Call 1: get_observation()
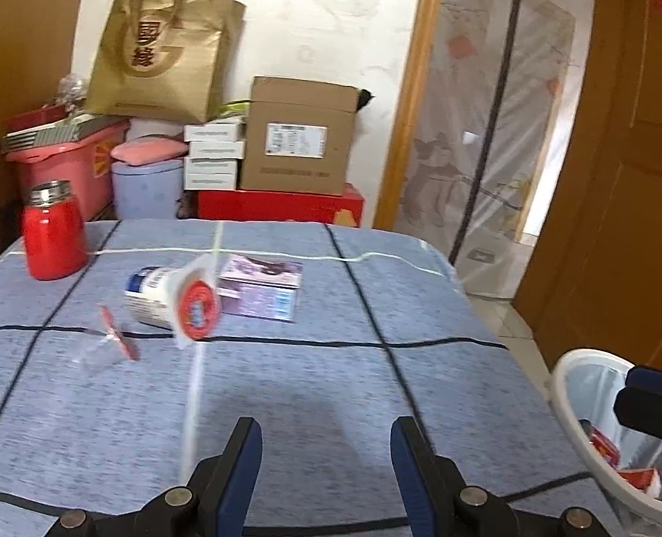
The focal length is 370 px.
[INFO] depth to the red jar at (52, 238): 31.7cm
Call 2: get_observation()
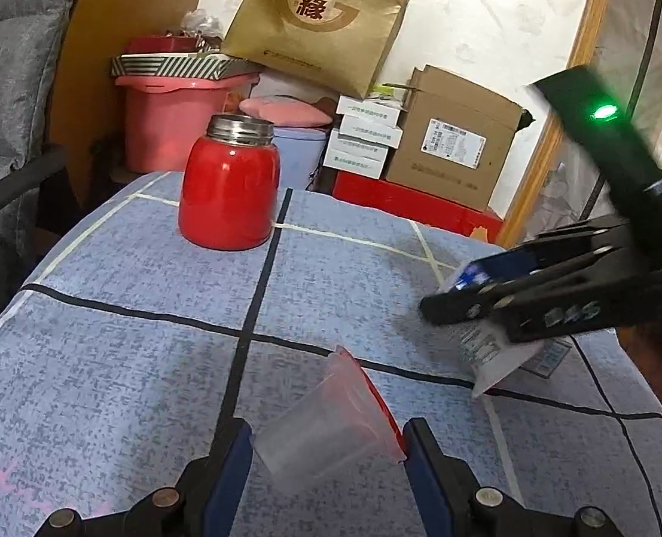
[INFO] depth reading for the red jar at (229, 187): 26.6cm
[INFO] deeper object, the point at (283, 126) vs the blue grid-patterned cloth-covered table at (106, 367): the point at (283, 126)
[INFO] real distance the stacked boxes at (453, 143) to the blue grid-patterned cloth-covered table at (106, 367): 72.8cm
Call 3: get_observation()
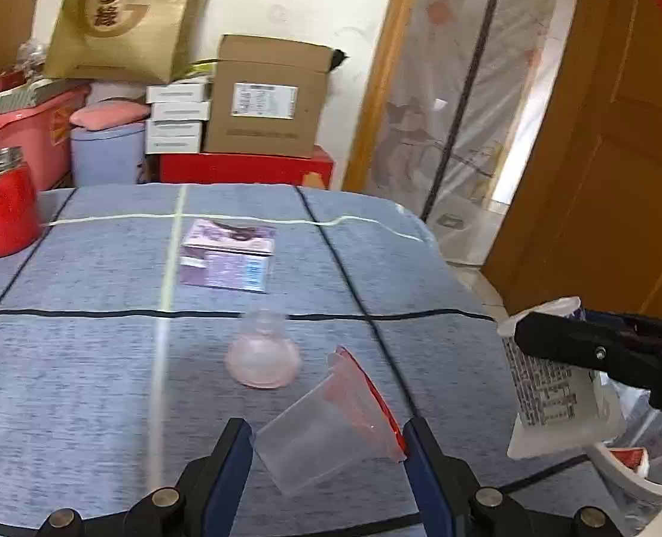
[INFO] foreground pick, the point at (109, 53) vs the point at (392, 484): the point at (392, 484)
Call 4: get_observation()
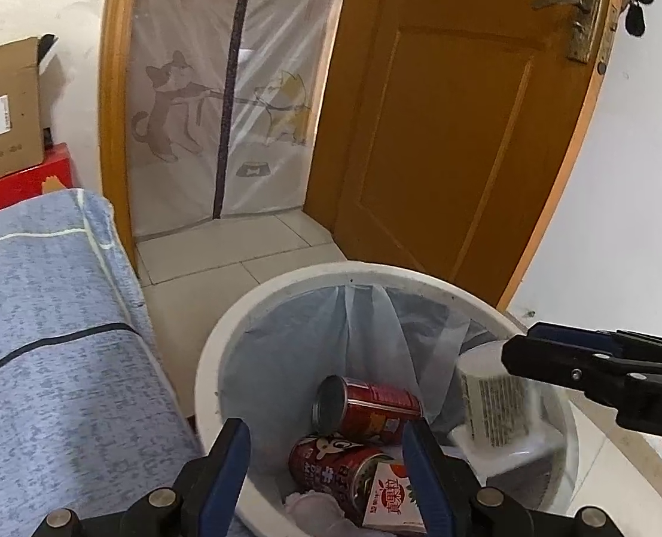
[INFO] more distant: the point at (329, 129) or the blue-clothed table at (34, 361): the point at (329, 129)
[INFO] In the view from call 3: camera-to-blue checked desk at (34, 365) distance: 17.5cm
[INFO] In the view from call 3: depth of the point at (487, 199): 148.0cm
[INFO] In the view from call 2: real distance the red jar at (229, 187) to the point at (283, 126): 48.6cm
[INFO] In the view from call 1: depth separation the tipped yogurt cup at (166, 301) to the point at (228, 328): 5.4cm
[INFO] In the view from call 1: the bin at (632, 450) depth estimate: 32.2cm
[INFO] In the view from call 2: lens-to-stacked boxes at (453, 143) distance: 70.5cm
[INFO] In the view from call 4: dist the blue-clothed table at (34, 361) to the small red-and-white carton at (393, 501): 24.0cm
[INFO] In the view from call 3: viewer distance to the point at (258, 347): 23.3cm
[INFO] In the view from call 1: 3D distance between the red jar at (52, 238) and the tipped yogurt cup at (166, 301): 20.6cm
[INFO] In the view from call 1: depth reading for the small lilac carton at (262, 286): 30.8cm
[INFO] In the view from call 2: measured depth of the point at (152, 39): 53.3cm
